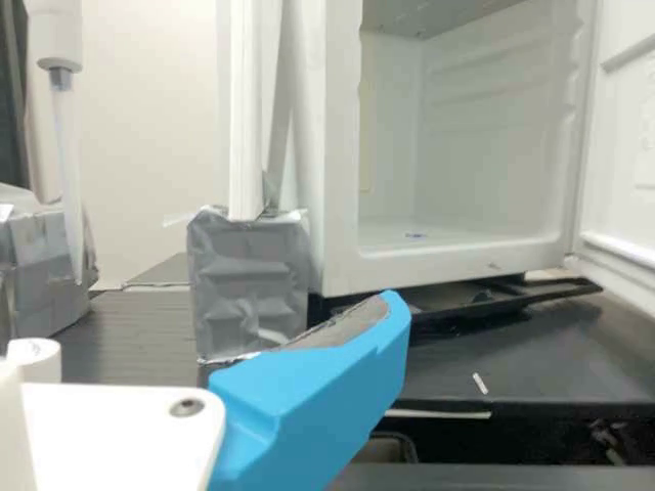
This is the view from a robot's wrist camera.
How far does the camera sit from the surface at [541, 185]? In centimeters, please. 52.8 centimeters
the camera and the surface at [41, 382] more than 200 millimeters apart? yep
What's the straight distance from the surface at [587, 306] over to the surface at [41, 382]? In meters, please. 0.507 meters
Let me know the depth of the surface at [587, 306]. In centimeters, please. 49.7 centimeters
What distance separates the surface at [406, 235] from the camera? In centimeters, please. 52.8 centimeters
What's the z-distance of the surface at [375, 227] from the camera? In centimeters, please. 60.6 centimeters
